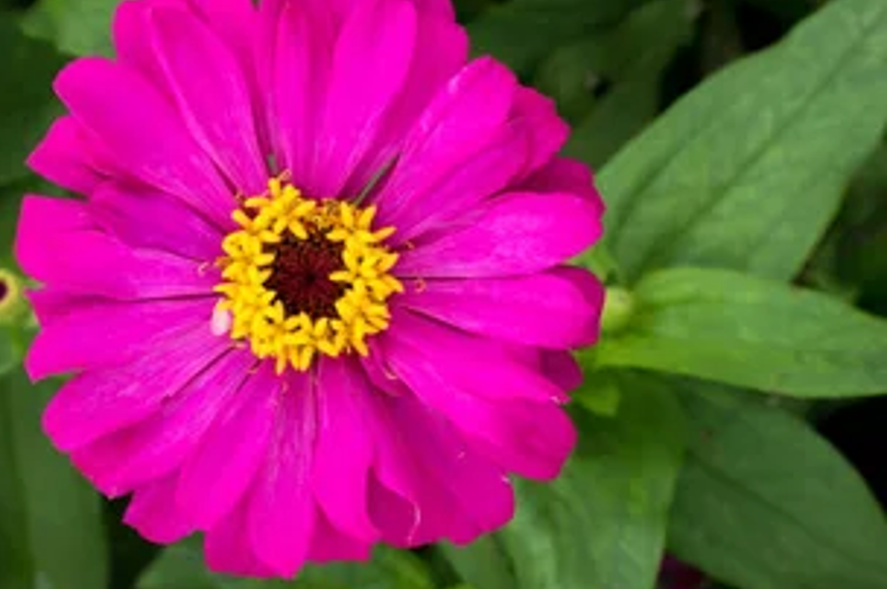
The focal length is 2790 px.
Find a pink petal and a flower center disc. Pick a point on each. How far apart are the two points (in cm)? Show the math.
Pink petal: pixel (509, 237), depth ≈ 29.2 cm
Flower center disc: pixel (304, 278), depth ≈ 30.0 cm
Gap in the image plane ≈ 2.2 cm
Depth gap = 30.0 - 29.2 = 0.8 cm
Distance = √(gap in the image plane² + depth gap²) = √(2.2² + 0.8²) = 2.3 cm
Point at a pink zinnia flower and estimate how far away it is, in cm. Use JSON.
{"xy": [304, 272], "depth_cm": 30.0}
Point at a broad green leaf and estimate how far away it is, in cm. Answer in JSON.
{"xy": [24, 575], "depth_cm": 36.3}
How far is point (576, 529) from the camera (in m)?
0.333
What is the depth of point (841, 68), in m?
0.330
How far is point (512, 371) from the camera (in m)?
0.289
